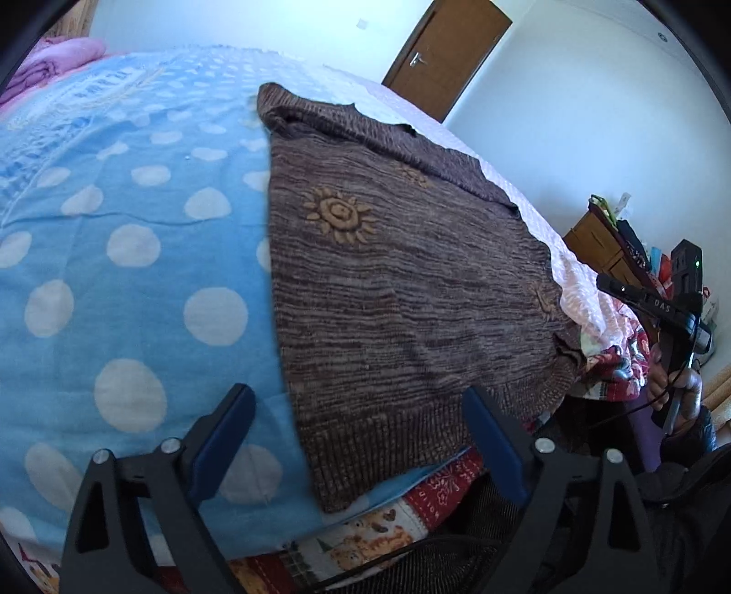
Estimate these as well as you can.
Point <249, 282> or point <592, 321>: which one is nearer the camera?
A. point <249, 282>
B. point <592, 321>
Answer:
A
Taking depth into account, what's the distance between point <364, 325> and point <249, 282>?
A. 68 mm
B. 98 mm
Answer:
A
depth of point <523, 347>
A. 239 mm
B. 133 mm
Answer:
A
